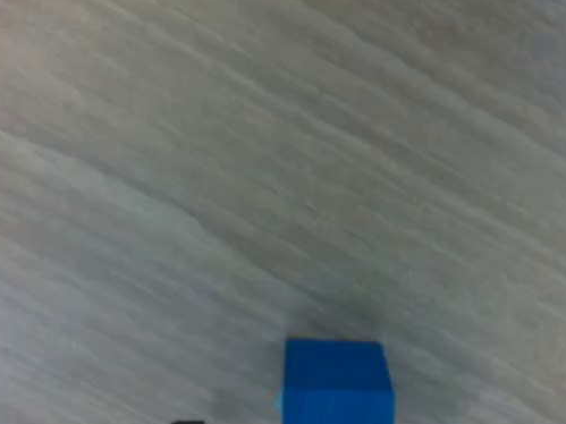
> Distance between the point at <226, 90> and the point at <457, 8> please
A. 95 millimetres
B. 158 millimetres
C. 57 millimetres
C.
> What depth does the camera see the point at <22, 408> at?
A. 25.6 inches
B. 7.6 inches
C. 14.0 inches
B.
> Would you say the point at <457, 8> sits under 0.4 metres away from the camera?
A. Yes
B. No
A.
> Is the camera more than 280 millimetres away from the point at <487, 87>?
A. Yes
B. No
B.
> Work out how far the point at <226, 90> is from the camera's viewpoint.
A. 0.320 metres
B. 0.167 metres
B.
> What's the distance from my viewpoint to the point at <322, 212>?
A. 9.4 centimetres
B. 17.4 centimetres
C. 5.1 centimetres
B.
